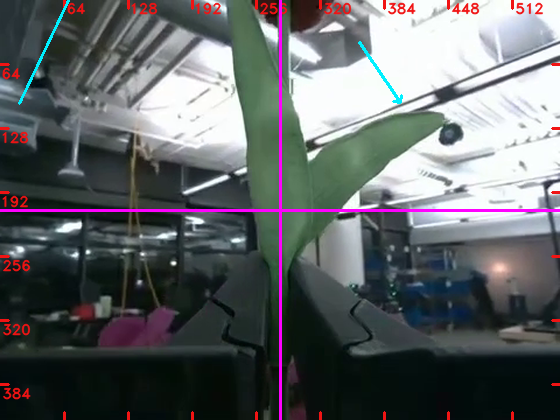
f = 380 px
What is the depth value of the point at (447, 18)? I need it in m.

2.80 m

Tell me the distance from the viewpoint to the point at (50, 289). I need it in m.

4.18 m

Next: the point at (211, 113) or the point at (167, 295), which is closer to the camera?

the point at (211, 113)

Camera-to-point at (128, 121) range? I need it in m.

4.08 m

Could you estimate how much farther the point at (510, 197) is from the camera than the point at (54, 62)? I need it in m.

1.67 m

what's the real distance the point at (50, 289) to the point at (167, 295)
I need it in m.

1.39 m

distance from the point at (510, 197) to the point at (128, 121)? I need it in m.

4.56 m

